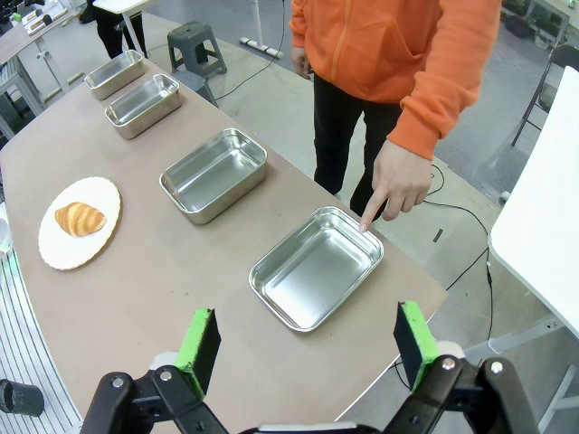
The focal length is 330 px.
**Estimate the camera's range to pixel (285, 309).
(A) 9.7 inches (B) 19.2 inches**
(B)

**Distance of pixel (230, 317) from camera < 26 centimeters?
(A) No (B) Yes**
(A)

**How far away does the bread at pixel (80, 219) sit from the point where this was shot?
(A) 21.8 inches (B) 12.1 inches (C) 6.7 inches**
(A)

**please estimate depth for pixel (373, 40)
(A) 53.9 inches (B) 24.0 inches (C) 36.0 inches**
(B)

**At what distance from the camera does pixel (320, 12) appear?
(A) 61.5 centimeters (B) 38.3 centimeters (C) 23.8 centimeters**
(A)

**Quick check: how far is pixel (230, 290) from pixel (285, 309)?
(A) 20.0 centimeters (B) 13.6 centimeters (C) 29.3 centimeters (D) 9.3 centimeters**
(D)

